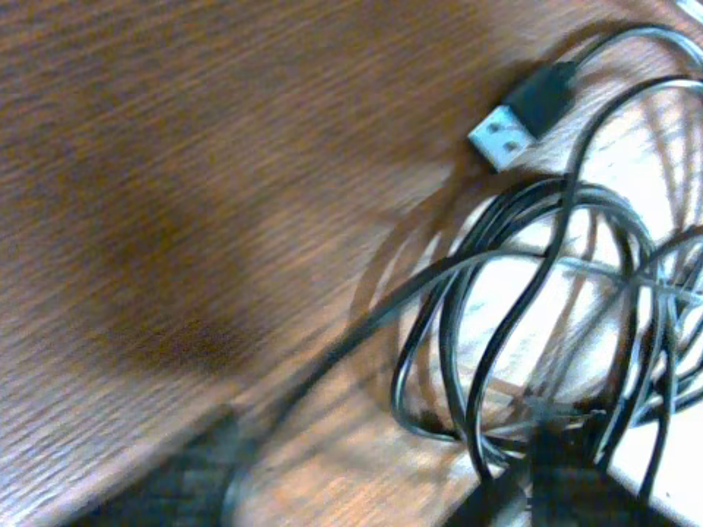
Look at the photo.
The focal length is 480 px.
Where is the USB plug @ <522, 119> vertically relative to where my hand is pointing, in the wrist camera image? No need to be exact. Up: 52 mm.
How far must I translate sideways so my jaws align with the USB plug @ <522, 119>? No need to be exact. Right: 33 mm.
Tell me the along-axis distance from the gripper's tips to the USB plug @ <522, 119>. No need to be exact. 55 mm.
